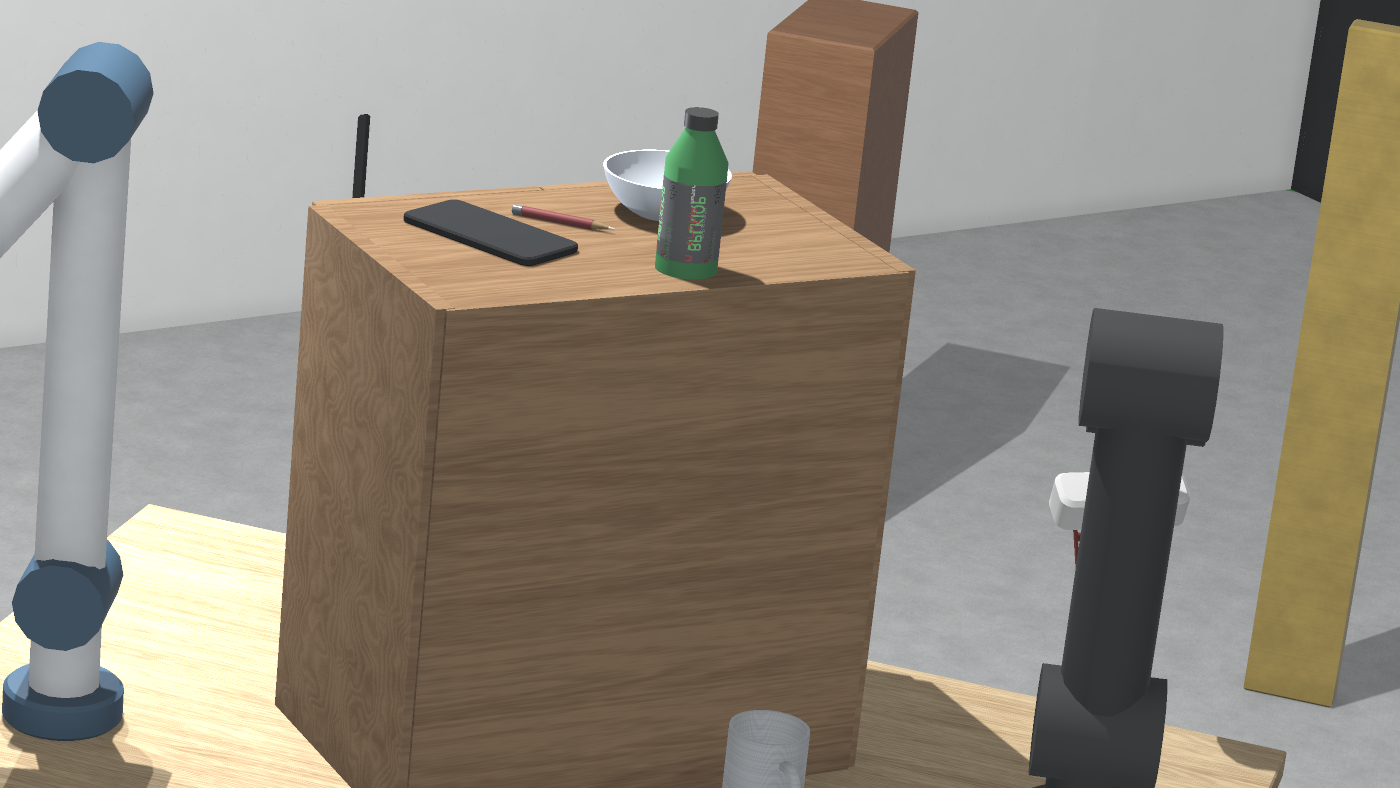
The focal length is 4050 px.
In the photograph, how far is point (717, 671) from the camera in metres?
3.759

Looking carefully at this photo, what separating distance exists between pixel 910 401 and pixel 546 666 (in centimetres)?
321.7

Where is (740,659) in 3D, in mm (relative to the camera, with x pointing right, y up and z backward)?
(38, -247, -3767)

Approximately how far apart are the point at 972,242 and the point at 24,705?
13.519 ft

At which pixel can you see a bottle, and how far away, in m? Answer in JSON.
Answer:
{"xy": [693, 200], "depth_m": 3.595}

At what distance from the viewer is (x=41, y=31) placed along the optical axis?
6.488m

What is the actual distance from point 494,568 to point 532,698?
0.143 meters

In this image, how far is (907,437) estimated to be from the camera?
6.675 meters

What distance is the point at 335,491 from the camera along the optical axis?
370.9 centimetres

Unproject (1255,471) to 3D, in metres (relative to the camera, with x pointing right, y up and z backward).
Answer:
(0.917, -0.128, -6.686)

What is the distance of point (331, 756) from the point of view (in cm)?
377.1

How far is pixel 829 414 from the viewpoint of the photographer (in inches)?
146.22

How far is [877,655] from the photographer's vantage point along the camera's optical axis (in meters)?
5.841

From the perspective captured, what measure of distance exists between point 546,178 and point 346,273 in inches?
138.50

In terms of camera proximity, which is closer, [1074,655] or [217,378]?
[1074,655]

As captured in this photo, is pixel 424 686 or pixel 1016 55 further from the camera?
pixel 1016 55

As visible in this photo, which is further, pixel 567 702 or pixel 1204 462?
pixel 1204 462

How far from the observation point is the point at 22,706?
3760 mm
